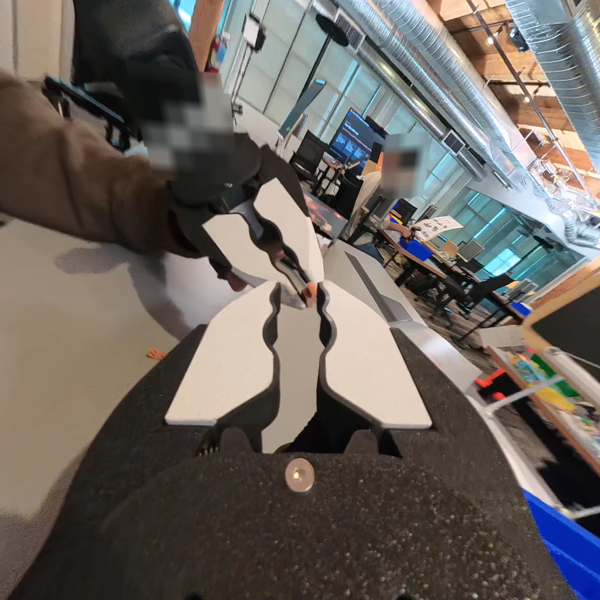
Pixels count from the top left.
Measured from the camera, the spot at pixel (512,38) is 2487 mm away.
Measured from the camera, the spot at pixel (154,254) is 309 mm away.
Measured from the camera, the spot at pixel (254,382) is 73 mm away.
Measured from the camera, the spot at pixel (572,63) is 2162 mm away.
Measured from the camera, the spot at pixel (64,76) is 2779 mm away.
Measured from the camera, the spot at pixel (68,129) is 237 mm away.
